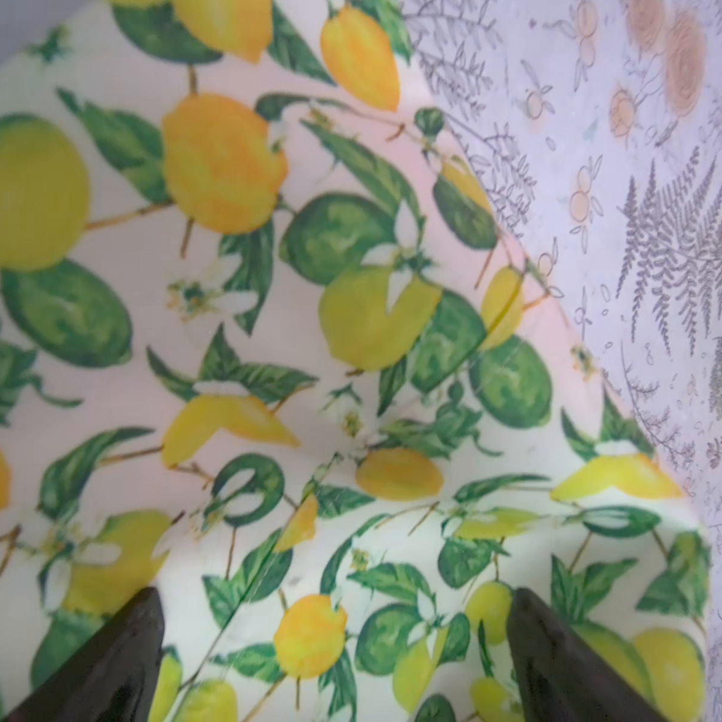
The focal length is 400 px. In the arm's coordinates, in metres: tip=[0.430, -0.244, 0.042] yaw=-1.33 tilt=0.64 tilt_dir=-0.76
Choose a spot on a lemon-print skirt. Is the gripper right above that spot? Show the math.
Lemon-print skirt: pixel (175, 337)
Where the gripper would land: (306, 562)
Error right in the image ≈ -0.030 m
Error up in the image ≈ 0.058 m
Image right, in the arm's axes = (cos(yaw), sin(yaw)) = (cos(-1.33), sin(-1.33)) = (0.238, -0.971)
Image up, in the arm's axes = (-sin(yaw), cos(yaw)) = (0.971, 0.238)
Move = error right × image right + error up × image up = -0.030 × (0.238, -0.971) + 0.058 × (0.971, 0.238) = (0.049, 0.043) m
Target = tip + move = (0.430, -0.244) + (0.049, 0.043) = (0.479, -0.201) m
Distance to move = √(0.049² + 0.043²) = 0.065 m
Lined up (within 0.02 m)? 0.065 ≥ 0.02, so no
